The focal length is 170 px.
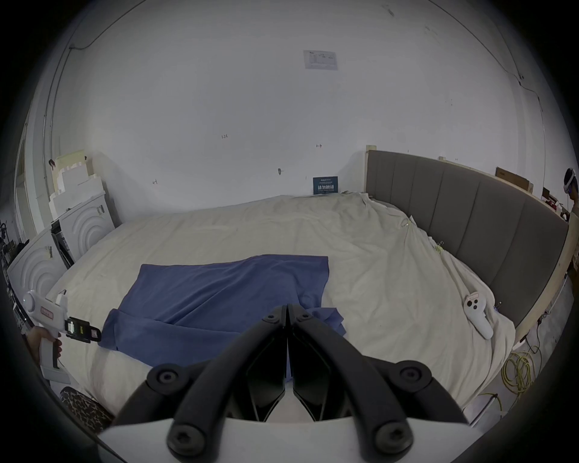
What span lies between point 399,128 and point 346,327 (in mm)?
1360

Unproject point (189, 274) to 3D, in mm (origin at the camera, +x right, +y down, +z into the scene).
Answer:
(-317, 134, 469)

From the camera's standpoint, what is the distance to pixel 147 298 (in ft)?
1.211

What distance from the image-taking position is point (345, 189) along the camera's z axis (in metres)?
1.165

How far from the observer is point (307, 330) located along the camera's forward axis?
2.90 inches

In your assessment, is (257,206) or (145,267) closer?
(145,267)

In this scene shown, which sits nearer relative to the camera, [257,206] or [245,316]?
[245,316]

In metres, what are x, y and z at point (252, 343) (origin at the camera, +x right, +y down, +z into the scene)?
(-0.016, 0.049, 0.063)

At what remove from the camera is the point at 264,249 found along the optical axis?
571mm

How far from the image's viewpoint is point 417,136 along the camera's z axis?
971 millimetres

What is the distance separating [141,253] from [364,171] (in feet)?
4.648

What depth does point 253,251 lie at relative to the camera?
56.7 cm

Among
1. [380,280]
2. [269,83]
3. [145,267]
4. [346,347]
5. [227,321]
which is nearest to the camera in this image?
[346,347]

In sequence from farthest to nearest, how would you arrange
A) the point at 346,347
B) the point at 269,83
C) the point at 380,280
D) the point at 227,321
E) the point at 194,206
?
the point at 194,206
the point at 269,83
the point at 380,280
the point at 227,321
the point at 346,347

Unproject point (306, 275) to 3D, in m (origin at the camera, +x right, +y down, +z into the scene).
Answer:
(0.043, 0.113, 0.432)

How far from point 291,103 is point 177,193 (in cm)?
101.8

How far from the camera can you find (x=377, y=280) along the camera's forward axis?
0.394 m

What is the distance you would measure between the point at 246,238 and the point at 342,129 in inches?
36.81

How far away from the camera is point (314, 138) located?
0.998 meters

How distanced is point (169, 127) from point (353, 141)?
128.4 cm

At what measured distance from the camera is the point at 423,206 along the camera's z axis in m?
0.525

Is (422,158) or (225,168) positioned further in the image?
(225,168)

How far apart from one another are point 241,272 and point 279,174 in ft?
2.647
